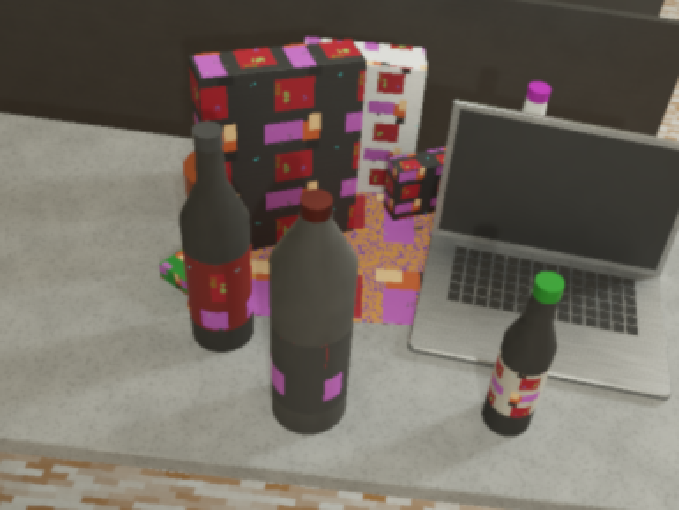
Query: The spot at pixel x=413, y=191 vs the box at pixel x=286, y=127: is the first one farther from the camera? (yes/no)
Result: yes
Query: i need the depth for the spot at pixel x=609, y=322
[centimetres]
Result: 104.9
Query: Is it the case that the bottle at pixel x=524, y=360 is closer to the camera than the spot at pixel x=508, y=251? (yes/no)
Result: yes
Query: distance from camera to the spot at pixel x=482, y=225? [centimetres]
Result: 113.9
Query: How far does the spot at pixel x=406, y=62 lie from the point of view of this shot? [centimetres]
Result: 110.8
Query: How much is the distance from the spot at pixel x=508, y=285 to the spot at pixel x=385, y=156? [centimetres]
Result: 27.3
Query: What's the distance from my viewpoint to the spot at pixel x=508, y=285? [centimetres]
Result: 109.3
